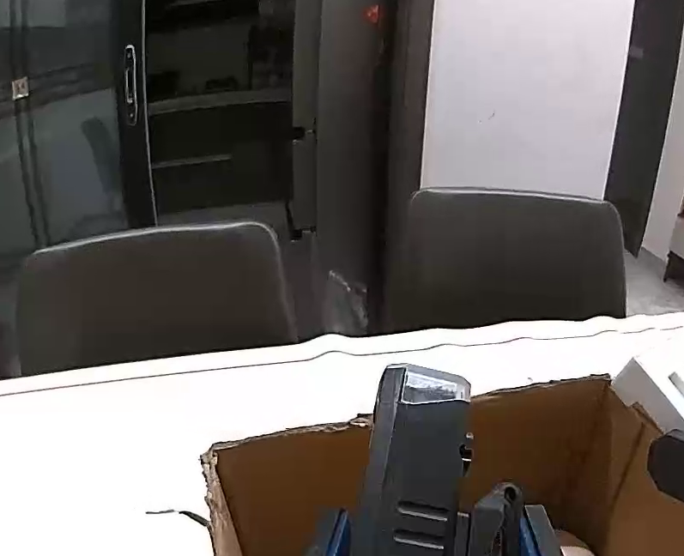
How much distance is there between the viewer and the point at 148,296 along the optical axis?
62.1cm

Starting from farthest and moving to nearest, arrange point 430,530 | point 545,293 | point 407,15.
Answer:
point 407,15 → point 545,293 → point 430,530

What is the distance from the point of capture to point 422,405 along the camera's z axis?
0.353 feet

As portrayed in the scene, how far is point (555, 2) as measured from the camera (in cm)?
121.1

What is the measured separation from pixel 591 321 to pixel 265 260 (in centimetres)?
41.7

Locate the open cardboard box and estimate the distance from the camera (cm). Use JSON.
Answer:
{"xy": [617, 483], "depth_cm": 26.9}

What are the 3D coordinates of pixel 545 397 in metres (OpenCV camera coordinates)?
(0.110, 0.063, 0.265)

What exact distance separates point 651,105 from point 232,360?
9.869 ft

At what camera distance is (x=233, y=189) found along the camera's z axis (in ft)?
10.60

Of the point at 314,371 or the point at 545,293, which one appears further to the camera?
the point at 545,293

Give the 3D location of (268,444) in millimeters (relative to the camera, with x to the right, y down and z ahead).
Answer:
(-35, 75, 234)

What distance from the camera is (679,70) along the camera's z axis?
2.31m

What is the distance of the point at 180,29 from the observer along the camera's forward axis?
115.94 inches

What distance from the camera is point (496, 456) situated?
0.896ft

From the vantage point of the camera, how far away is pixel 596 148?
1417 mm

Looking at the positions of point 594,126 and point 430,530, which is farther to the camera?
point 594,126

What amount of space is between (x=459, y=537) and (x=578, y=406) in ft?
0.70

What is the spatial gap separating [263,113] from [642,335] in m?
2.83
